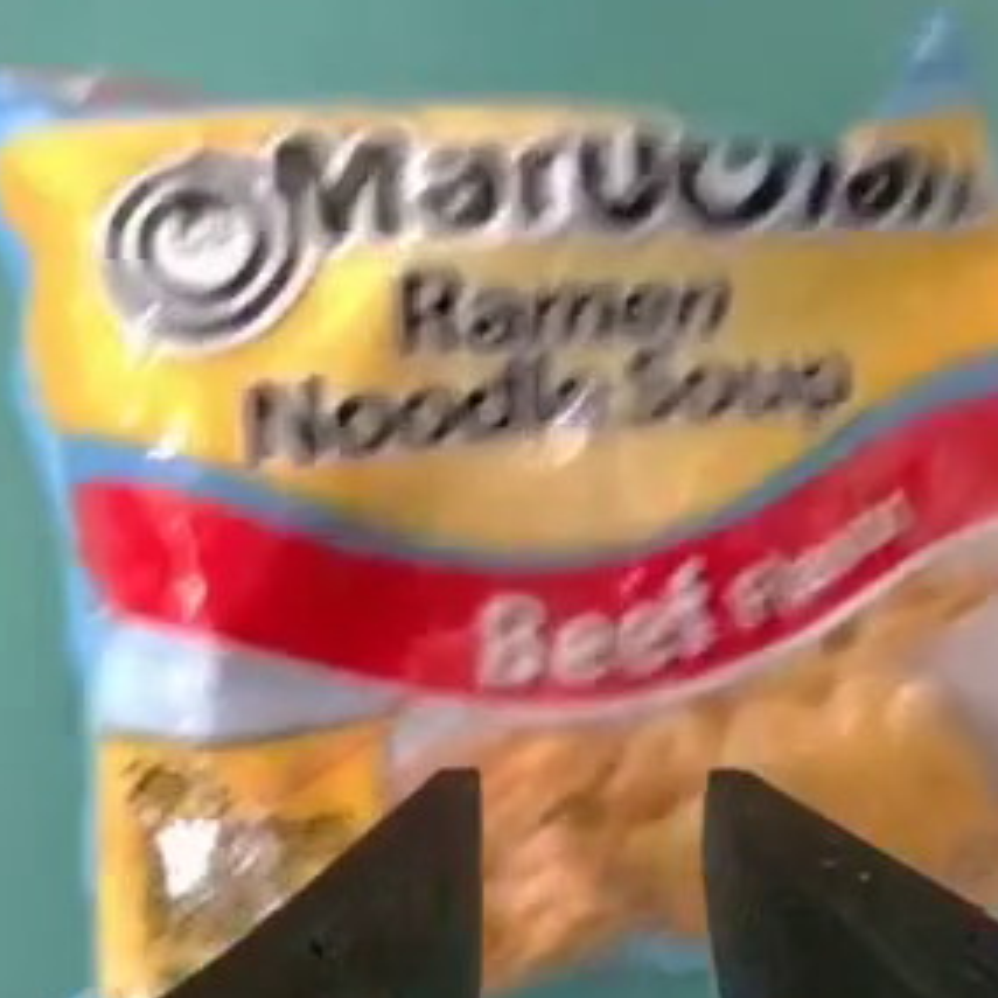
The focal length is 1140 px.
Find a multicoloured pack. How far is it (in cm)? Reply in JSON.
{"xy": [541, 397], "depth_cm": 12.5}
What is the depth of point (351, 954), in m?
0.069
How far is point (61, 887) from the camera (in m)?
0.157
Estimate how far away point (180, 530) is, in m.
0.123
